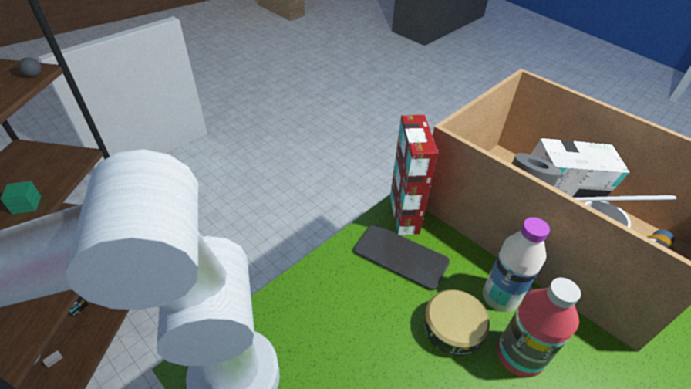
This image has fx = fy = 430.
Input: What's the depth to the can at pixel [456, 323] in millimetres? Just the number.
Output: 568
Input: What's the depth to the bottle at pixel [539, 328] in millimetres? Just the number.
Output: 482
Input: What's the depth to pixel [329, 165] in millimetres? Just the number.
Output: 2005
